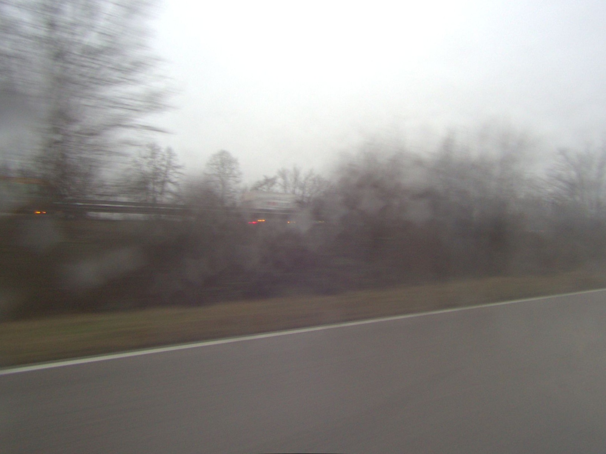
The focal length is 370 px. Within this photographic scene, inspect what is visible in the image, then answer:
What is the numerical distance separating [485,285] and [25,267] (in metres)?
11.2

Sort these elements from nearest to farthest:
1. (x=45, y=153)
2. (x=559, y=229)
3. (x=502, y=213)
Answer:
(x=45, y=153) → (x=502, y=213) → (x=559, y=229)

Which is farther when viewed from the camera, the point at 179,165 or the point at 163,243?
the point at 179,165

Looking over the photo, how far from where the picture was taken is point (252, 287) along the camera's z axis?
10192 millimetres

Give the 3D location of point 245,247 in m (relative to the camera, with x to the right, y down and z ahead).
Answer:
(-1.67, 0.59, 10.78)

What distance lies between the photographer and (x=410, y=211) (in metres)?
12.6

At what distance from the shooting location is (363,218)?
13992 millimetres

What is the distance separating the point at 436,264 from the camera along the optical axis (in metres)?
14.1

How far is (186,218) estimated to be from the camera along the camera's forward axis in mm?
10142

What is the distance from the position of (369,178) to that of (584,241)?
1722 cm

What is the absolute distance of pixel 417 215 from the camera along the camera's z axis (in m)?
14.2

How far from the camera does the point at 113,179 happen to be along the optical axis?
11.7 meters

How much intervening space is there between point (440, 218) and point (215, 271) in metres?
8.97

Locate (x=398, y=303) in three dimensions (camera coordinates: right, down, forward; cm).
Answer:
(194, 149, 759)

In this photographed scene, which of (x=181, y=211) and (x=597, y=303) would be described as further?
(x=181, y=211)

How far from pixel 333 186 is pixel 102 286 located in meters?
9.52

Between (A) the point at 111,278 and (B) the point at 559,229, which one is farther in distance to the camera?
(B) the point at 559,229

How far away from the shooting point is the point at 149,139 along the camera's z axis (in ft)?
38.9

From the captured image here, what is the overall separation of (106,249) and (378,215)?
354 inches

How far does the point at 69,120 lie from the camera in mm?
8790

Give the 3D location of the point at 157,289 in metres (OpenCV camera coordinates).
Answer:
(-3.55, 1.47, 9.10)

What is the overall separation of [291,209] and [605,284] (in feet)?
33.2

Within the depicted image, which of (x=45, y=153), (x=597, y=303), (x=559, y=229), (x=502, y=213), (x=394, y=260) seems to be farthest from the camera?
(x=559, y=229)
